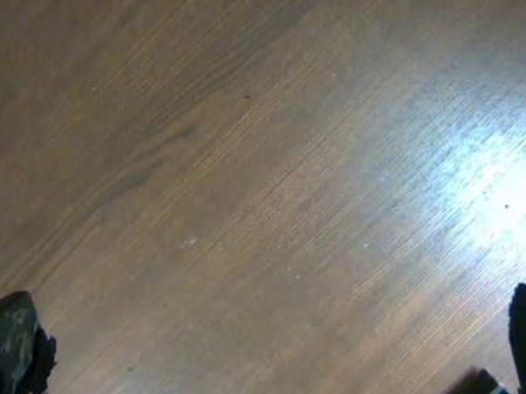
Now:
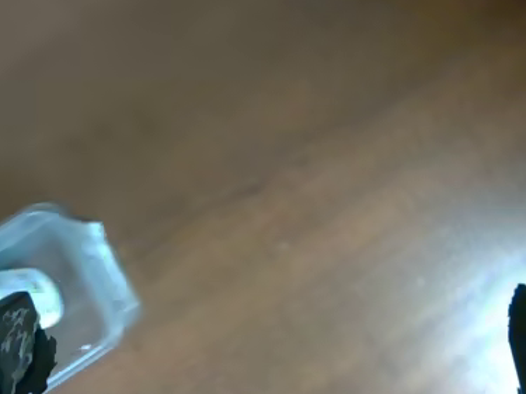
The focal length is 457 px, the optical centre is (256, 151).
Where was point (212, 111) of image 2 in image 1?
[45, 83]
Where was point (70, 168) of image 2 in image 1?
out of view
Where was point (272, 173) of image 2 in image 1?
[153, 153]
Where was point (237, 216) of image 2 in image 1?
[122, 218]
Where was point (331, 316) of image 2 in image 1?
[265, 306]
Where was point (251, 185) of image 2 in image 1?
[129, 175]
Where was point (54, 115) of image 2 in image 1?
out of view
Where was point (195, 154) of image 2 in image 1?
[41, 150]
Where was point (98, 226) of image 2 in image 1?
out of view
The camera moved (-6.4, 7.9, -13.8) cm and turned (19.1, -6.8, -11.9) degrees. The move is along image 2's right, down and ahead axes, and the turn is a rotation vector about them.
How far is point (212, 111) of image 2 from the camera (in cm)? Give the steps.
Match in image 1: (45, 83)
Lens distortion: small
Corrected for the turn = (45, 83) rotated by (-19.1, 6.8, 11.9) degrees = (111, 201)
Disparity in x = 111 - 212 = -101 px
Pixels from centre = 111 - 256 = -145 px
Depth = (focal length * move right - pixels from centre * move ahead) / disparity = (457 * (-6.4) - (-145) * (-13.8)) / (-101) = (-2924.8 - 2001) / (-101) = -4925.8 / (-101) = 48.8 cm
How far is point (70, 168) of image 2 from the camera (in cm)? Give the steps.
Match in image 1: out of view, so can't triangulate
Depth ~ 48.0 cm
